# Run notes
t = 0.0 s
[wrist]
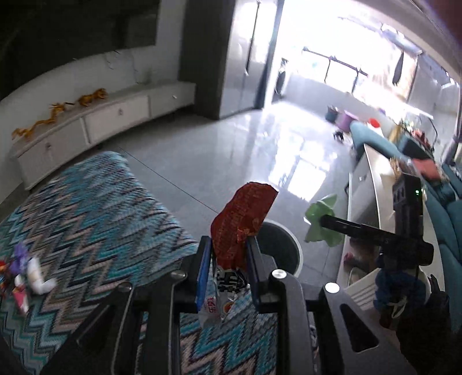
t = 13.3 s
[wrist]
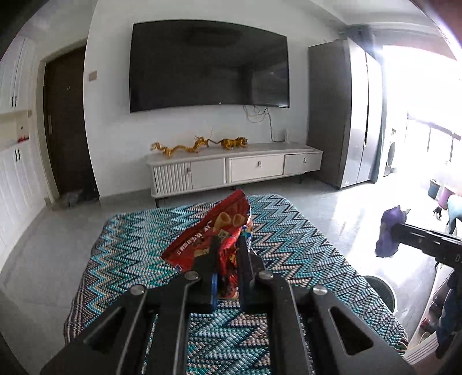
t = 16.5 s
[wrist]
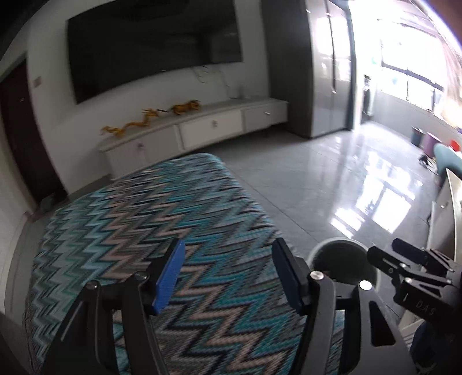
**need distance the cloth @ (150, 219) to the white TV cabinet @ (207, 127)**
about 122 cm

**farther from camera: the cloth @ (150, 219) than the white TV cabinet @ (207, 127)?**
no

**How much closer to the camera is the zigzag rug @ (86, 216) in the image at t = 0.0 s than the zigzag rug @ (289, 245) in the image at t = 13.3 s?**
14 cm

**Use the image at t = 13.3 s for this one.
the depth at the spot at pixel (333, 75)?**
about 136 cm

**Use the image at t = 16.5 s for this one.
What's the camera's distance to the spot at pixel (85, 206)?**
about 37 cm

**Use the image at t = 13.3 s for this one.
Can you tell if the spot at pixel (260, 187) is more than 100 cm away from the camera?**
yes

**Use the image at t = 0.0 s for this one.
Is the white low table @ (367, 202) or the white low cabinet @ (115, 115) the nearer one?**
the white low table

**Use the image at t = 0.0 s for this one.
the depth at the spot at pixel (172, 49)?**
about 133 cm

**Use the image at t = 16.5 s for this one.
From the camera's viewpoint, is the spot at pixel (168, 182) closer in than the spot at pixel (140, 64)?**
yes

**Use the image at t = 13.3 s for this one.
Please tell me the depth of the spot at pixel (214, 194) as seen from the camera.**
about 157 cm

